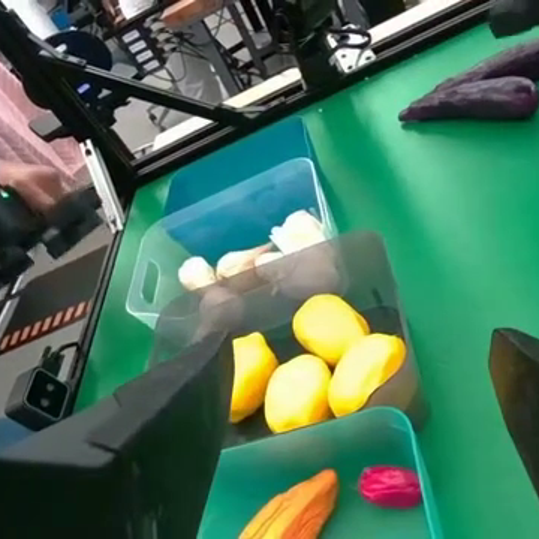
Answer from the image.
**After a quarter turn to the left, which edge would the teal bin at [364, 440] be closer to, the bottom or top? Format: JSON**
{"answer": "top"}

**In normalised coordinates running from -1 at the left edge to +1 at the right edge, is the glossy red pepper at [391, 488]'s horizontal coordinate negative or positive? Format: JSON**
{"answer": "positive"}

